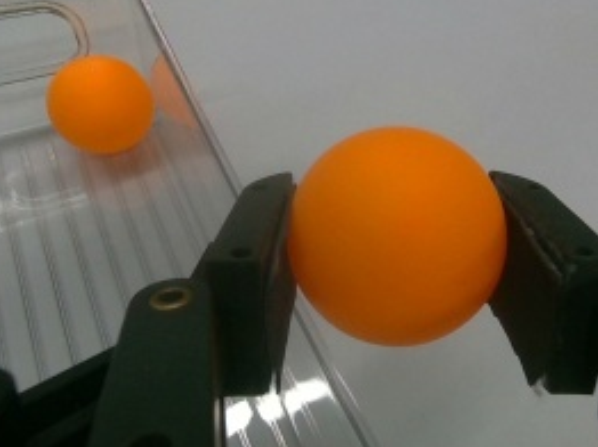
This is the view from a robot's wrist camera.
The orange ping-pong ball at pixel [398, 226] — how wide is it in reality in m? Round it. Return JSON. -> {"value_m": 0.04}
